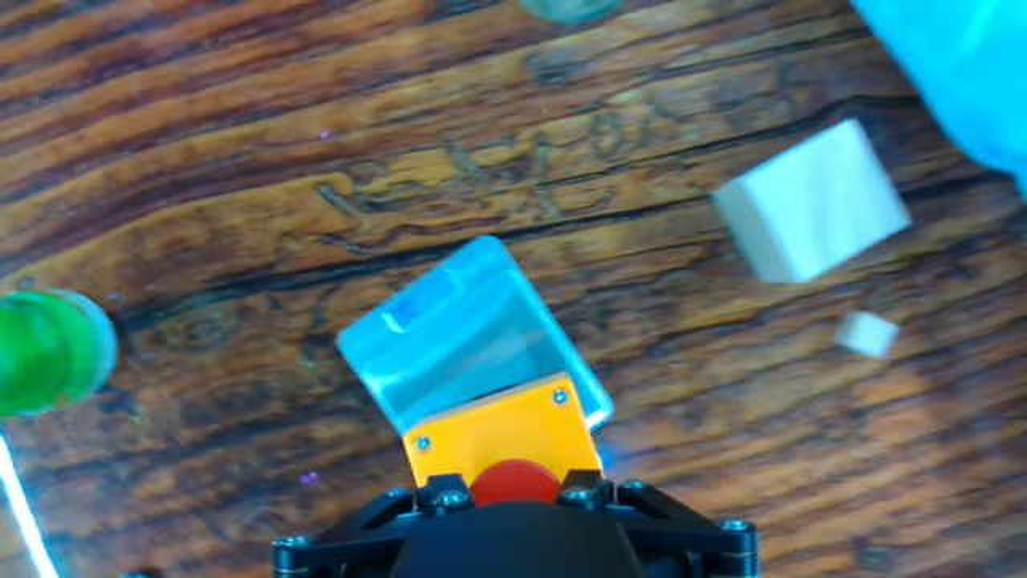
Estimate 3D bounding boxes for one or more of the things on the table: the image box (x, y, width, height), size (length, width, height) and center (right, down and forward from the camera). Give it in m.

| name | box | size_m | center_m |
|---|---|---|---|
| small white cube | [712, 119, 199, 164] | [0.067, 0.060, 0.062] | [0.151, -0.043, 0.384] |
| small white cube | [834, 311, 66, 47] | [0.026, 0.022, 0.021] | [0.195, 0.025, 0.406] |

